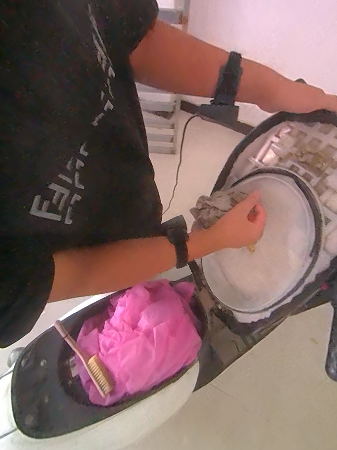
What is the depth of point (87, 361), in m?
0.519
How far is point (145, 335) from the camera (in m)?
0.523
